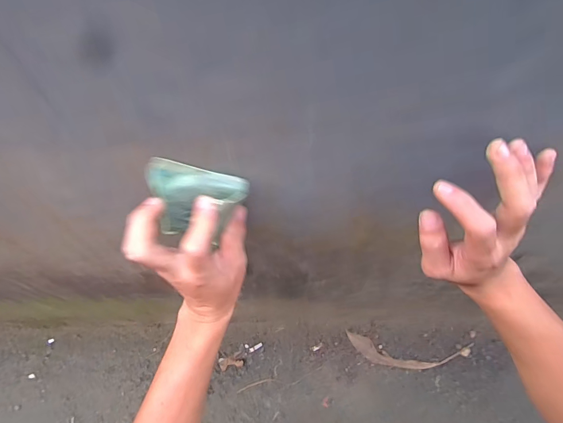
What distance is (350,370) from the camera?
34.04 inches

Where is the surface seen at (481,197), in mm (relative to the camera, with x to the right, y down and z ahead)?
(158, -11, 266)

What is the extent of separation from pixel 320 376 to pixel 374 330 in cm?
18.2

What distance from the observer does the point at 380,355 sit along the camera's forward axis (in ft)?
2.867

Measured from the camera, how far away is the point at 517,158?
23.4 cm

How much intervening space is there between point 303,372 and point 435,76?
2.352ft

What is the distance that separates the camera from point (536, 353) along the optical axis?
0.336 meters

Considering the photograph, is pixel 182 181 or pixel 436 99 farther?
pixel 436 99

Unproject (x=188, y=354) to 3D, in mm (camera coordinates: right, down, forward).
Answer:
(-95, 147, 359)

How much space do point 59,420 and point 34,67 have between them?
87.9cm

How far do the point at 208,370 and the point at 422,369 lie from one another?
0.703 metres

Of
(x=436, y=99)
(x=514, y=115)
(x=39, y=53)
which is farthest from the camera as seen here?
(x=436, y=99)

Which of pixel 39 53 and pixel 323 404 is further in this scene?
pixel 323 404

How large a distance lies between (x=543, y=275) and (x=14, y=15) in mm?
781

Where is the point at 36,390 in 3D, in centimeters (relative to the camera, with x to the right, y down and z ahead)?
(-60.3, 44.1, 87.5)

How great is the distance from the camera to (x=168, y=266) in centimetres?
30.8

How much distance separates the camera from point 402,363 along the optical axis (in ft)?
2.833

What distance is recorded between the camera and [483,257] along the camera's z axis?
27.3cm

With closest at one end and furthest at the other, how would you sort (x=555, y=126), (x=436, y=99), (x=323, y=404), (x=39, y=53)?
(x=39, y=53)
(x=555, y=126)
(x=436, y=99)
(x=323, y=404)

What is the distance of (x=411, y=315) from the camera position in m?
0.905

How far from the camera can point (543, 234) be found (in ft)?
1.634

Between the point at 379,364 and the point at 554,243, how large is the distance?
0.524 m

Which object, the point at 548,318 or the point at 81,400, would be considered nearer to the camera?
the point at 548,318
